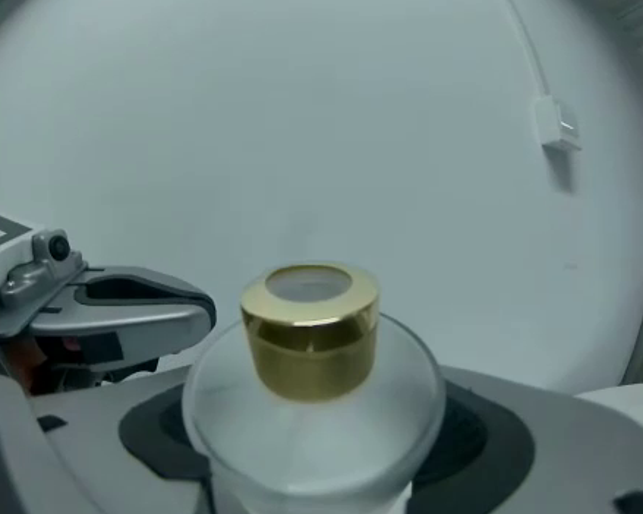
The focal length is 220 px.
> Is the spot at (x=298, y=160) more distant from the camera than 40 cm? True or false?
false
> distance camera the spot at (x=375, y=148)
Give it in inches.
10.0 in
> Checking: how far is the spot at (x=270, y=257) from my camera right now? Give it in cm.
26.7 cm
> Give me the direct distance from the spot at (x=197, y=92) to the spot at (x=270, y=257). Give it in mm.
241 mm
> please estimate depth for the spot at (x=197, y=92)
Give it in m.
0.225 m
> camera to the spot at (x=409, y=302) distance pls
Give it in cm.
28.8 cm
